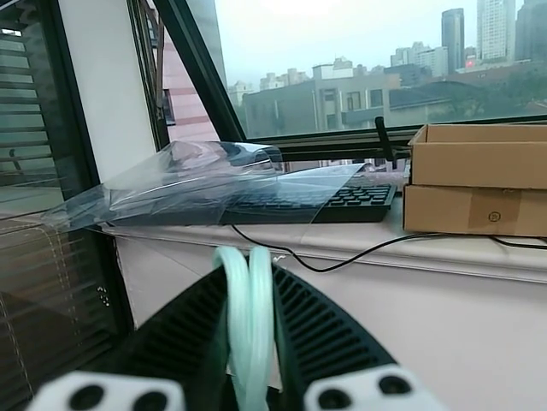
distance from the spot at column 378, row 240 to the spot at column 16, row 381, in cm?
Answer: About 60.4 cm.
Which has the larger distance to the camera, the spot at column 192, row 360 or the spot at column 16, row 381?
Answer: The spot at column 16, row 381.
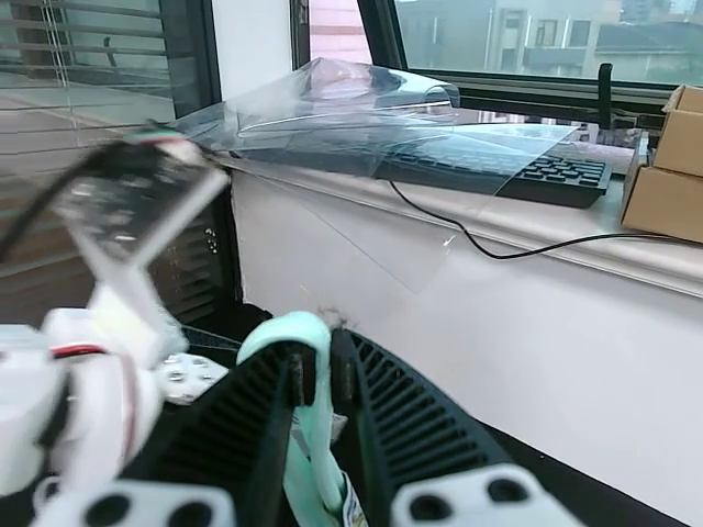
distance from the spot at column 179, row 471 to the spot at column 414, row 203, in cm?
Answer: About 40.6 cm.
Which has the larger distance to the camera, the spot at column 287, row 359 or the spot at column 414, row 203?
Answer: The spot at column 414, row 203.
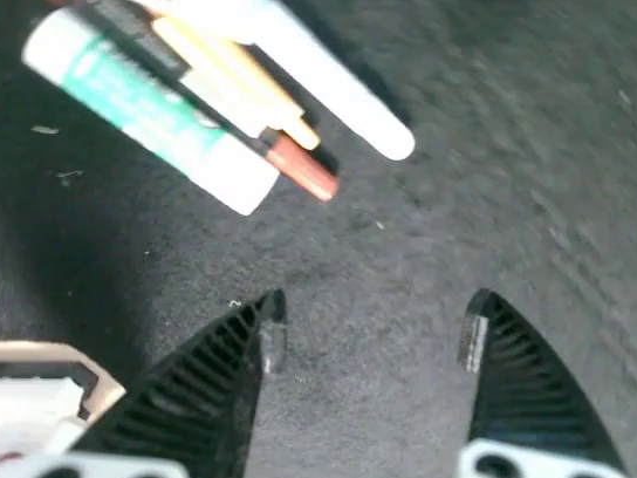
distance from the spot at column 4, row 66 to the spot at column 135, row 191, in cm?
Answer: About 5.9 cm.
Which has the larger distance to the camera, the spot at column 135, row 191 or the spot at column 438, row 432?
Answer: The spot at column 438, row 432.
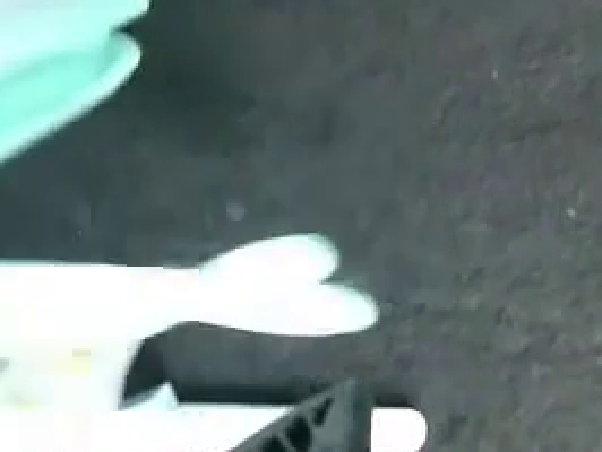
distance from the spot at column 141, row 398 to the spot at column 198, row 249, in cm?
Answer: About 4.2 cm.
